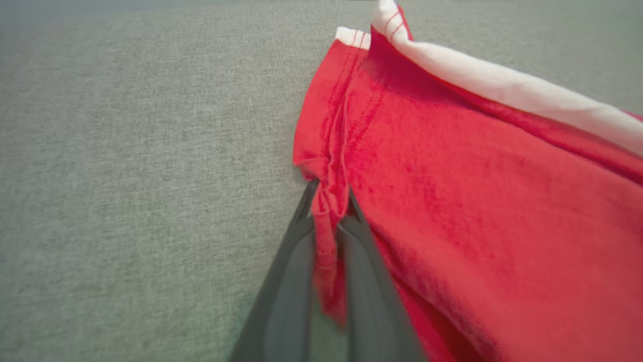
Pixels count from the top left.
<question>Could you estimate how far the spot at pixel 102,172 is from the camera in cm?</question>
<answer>Along the camera's viewing axis, the spot at pixel 102,172 is 9.9cm out.</answer>
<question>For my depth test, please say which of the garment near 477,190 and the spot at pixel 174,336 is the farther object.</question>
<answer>Looking at the garment near 477,190 and the spot at pixel 174,336, the one further back is the garment near 477,190.</answer>
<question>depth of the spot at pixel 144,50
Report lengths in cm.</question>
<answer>The estimated depth of the spot at pixel 144,50 from the camera is 13.8cm.</answer>
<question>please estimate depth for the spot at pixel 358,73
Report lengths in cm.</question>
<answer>The distance between the lens and the spot at pixel 358,73 is 13.3cm.</answer>
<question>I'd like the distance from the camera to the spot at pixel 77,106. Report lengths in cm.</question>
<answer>Along the camera's viewing axis, the spot at pixel 77,106 is 11.4cm out.</answer>
